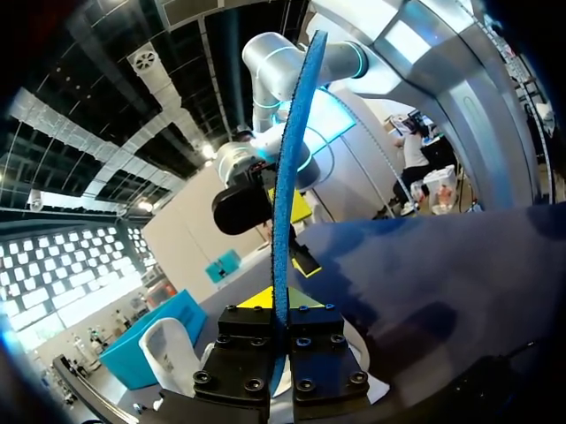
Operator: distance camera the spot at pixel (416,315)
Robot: 14.6 centimetres
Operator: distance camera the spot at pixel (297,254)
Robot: 24.2 centimetres
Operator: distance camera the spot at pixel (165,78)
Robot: 269.1 centimetres
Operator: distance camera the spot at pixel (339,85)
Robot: 219.6 centimetres
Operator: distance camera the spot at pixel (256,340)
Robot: 6.8 centimetres
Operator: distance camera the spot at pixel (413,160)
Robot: 191.0 centimetres
